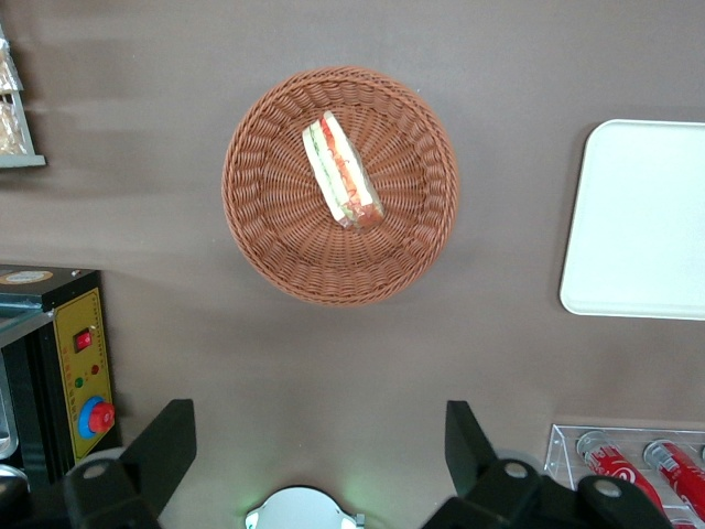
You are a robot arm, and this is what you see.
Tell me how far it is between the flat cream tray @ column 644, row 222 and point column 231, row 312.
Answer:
59.5 centimeters
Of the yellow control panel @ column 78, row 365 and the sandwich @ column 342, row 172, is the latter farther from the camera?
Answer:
No
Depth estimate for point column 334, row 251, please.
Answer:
About 59.2 centimeters from the camera.
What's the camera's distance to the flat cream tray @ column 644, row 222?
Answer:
It's about 57.7 centimeters away.
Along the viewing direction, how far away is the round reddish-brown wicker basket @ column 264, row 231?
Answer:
Close to 57.9 centimeters.
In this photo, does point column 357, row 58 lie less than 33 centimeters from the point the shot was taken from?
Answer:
No
